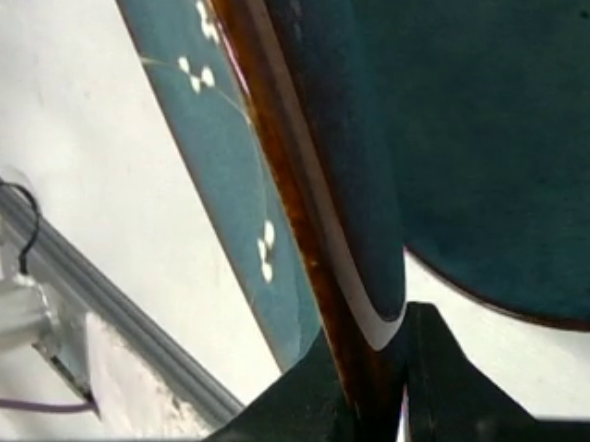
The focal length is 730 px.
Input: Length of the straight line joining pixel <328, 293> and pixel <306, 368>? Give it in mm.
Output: My estimate is 16 mm.
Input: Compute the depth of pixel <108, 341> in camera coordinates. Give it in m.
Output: 0.610 m.
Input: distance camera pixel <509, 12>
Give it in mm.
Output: Close to 215 mm.
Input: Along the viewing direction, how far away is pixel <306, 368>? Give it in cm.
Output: I'd estimate 10.5 cm.
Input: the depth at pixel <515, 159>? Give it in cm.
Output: Its depth is about 21.8 cm.
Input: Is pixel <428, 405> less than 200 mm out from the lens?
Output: yep
